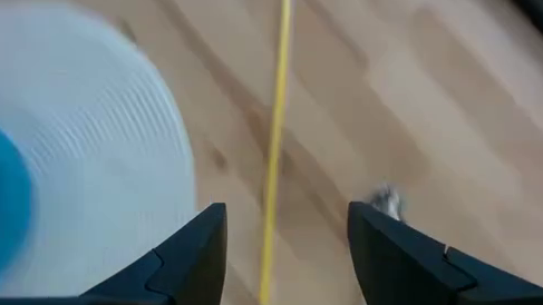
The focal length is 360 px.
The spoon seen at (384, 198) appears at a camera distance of 28 cm.
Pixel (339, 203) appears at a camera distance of 29 cm.
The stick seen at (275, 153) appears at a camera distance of 30 cm.
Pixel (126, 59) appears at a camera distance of 31 cm.
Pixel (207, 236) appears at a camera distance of 8 cm.
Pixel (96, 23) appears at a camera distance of 32 cm.
